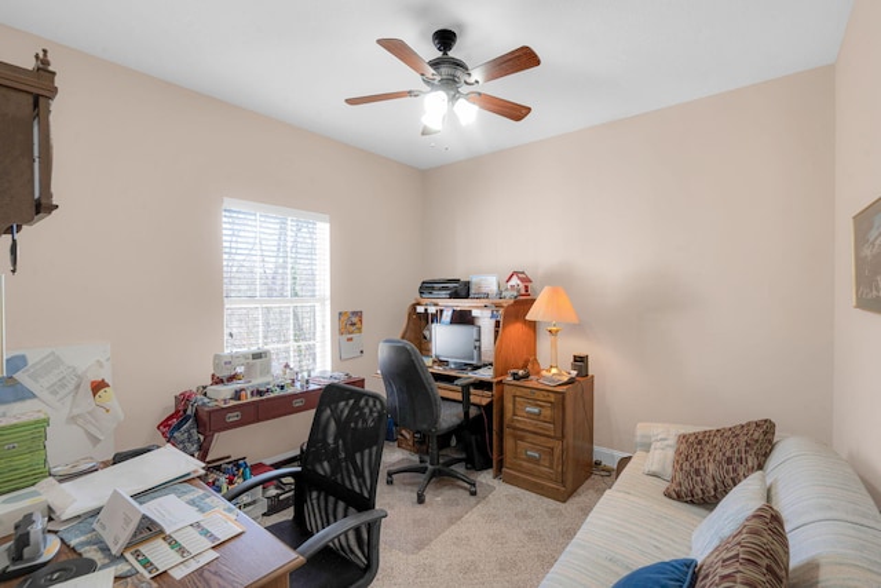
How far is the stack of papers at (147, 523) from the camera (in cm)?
110.7
